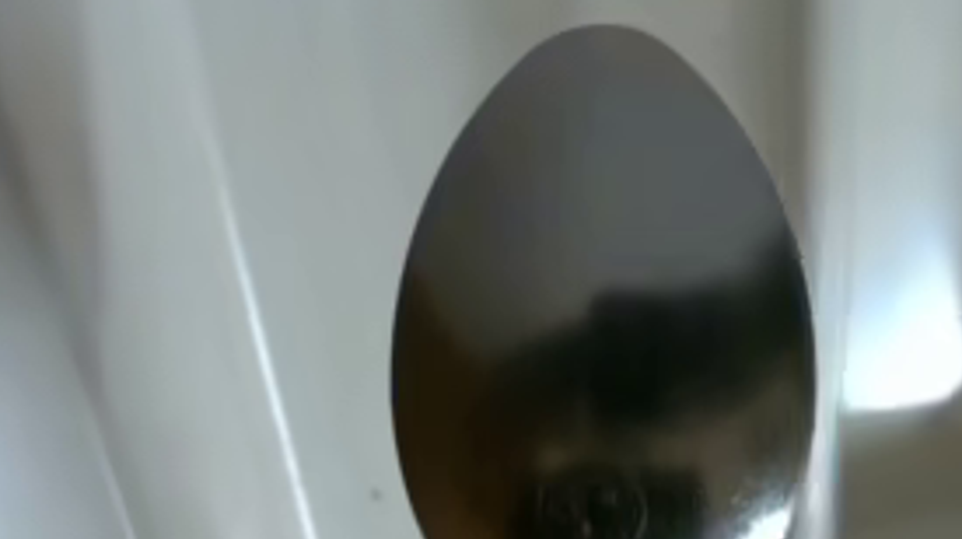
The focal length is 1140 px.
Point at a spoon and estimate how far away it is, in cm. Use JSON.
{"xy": [603, 362], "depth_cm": 7.4}
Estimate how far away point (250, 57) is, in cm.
14.4
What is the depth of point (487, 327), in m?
0.074
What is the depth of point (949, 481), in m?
0.207
